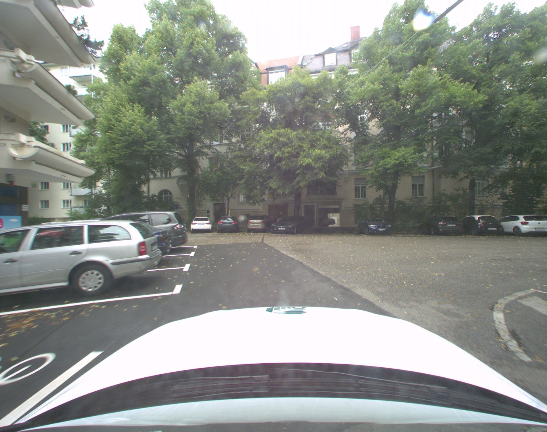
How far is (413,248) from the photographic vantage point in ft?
32.9

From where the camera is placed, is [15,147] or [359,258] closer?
[359,258]

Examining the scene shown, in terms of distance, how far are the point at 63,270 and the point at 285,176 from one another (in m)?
15.0

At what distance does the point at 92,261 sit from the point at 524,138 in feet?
76.3

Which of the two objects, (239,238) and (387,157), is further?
(387,157)

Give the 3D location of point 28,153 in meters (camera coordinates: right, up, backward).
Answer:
(-8.31, 2.09, -8.68)

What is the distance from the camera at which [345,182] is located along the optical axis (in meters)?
28.2

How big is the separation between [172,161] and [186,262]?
15169 mm

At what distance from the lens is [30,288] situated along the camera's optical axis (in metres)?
4.69

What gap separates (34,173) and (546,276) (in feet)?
52.3

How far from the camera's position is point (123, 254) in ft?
16.8

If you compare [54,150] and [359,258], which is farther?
[54,150]

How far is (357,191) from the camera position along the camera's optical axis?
2819 centimetres

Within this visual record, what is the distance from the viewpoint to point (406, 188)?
26.6 meters

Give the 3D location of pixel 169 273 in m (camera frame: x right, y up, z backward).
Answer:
(-2.71, -1.50, -6.57)

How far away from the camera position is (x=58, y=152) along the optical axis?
10.5 metres

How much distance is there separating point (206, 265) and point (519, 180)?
2317 centimetres

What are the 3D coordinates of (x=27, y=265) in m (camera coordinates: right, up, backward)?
(-4.50, -0.89, -4.70)

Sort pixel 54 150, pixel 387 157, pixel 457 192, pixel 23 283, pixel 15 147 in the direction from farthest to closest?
1. pixel 457 192
2. pixel 387 157
3. pixel 54 150
4. pixel 15 147
5. pixel 23 283

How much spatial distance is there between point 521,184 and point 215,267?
24503 mm

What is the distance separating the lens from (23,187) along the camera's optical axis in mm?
10488

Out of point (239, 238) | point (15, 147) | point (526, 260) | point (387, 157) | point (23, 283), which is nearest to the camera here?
point (23, 283)

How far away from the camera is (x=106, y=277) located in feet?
16.5
